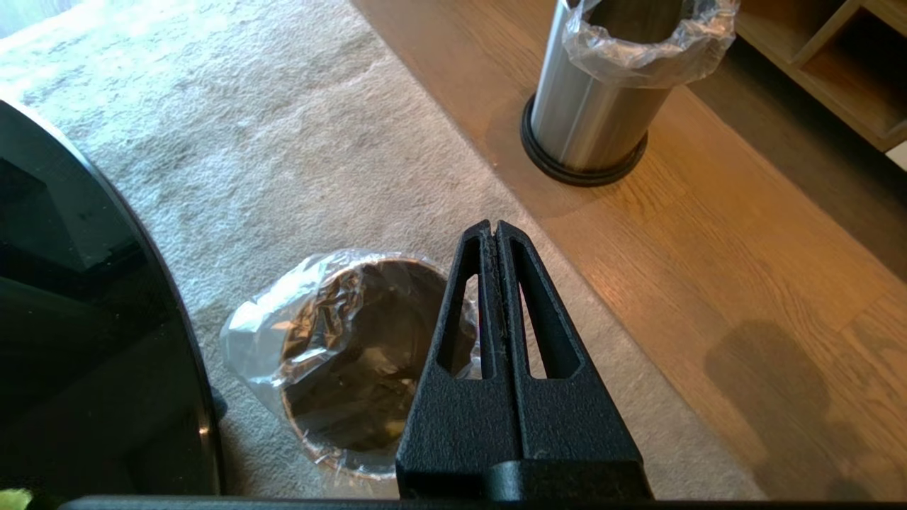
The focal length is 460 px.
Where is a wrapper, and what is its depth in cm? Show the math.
Pixel: (326, 341)
Edges: (298, 436), (350, 249)
Size in pixels = √((350 - 298)² + (436 - 249)²) = 194 px
Actual size ≈ 17.7 cm
Distance = focal length × actual size / size in pixels = 460 × 17.7 / 194 = 42.0 cm
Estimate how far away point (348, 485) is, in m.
0.393
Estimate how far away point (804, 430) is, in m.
0.691
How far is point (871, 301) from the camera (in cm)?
76.8
